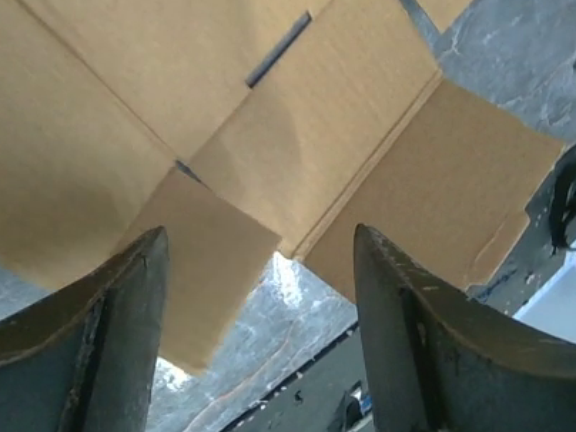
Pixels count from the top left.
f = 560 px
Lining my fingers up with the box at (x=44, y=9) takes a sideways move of 4.6 centimeters to the left.
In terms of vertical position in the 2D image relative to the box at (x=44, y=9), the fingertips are further down.
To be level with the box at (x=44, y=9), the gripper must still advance 2.5 centimeters.
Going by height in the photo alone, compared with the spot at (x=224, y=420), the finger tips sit higher.
